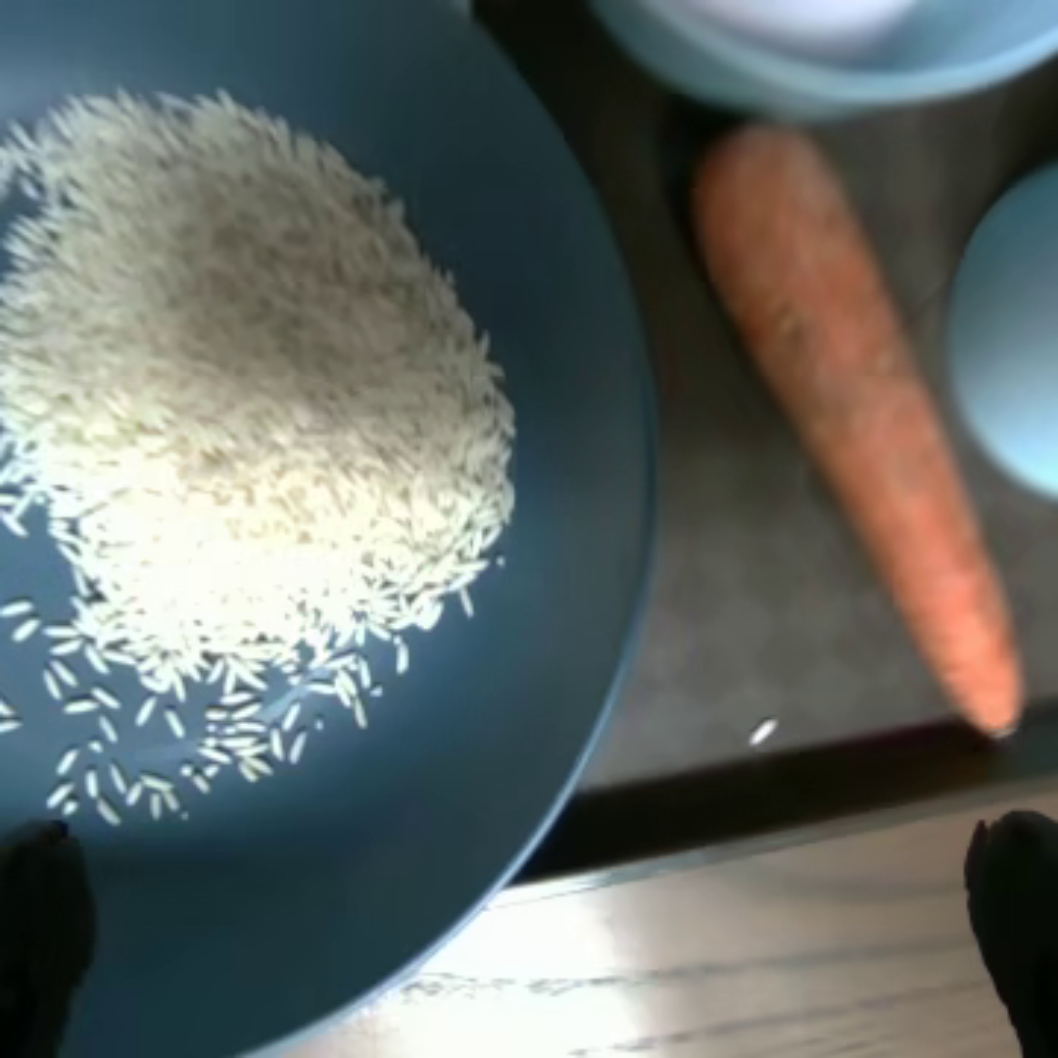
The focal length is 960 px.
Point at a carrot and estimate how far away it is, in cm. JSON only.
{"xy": [774, 221], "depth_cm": 17.3}
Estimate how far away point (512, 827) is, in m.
0.164
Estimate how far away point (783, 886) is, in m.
0.216
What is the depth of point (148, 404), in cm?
18.7
